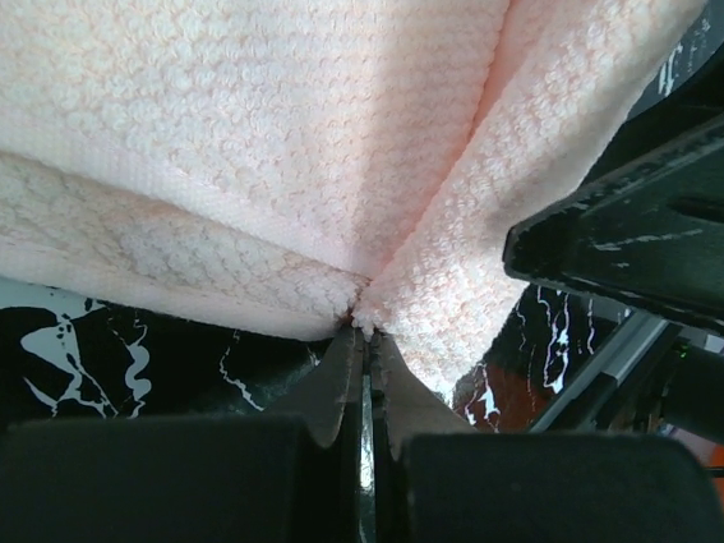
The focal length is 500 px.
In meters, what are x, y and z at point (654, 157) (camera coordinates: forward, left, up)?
(0.098, -0.059, 0.023)

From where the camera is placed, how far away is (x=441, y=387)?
161 millimetres

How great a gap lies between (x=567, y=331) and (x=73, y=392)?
0.229m

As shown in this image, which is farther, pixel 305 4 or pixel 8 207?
pixel 305 4

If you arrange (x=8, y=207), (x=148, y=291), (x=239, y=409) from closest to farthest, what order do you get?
1. (x=8, y=207)
2. (x=148, y=291)
3. (x=239, y=409)

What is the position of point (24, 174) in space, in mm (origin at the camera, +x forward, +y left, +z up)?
(86, 58, 17)

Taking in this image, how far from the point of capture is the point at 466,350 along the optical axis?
0.154 m

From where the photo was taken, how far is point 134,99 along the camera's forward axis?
0.298ft

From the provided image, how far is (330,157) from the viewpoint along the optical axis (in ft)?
0.411

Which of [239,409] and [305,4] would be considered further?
[239,409]

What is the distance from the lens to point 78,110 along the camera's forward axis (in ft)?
0.281

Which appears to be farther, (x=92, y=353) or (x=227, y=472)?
(x=92, y=353)

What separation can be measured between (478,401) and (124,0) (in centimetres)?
18.9

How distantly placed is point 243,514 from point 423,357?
0.394ft

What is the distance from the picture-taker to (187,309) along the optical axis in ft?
0.372

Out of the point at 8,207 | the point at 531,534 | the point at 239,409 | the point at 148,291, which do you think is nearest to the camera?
the point at 531,534

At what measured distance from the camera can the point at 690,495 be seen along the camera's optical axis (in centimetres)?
2.9

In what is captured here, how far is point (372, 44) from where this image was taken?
12.4 centimetres

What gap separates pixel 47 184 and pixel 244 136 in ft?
0.126

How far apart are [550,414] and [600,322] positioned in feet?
0.205

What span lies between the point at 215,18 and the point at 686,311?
11.1 centimetres

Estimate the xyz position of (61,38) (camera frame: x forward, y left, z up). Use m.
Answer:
(0.082, 0.049, 0.038)

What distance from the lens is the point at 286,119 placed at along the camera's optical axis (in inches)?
4.47
